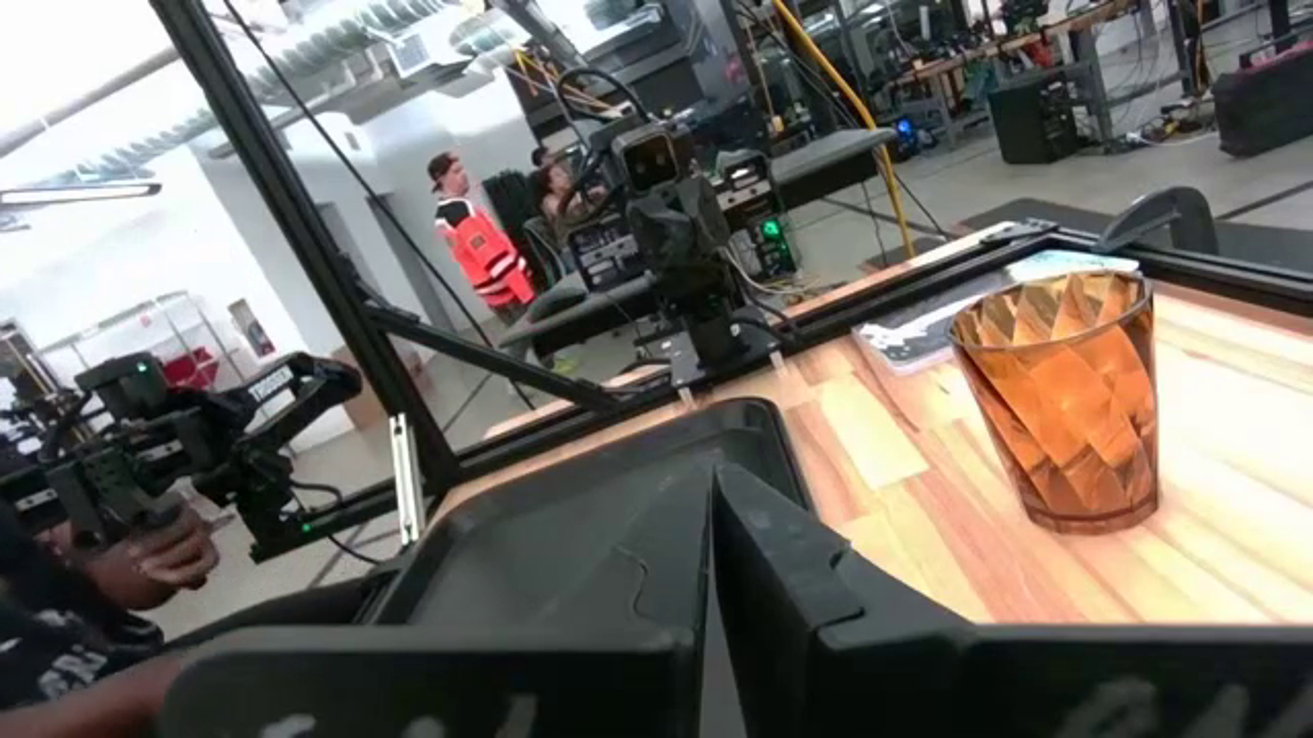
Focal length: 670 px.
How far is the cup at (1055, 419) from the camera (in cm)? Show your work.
Real size ≈ 13.1 cm
Opposite edges: (1049, 280), (1060, 532)
Size in the image = √((1060 − 1049)² + (532 − 280)²) = 252 px
Depth = focal length × real size ÷ size in the image = 670 × 13.1 ÷ 252 = 34.8 cm
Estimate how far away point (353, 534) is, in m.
0.851
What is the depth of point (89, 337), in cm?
396.7
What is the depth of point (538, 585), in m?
0.499
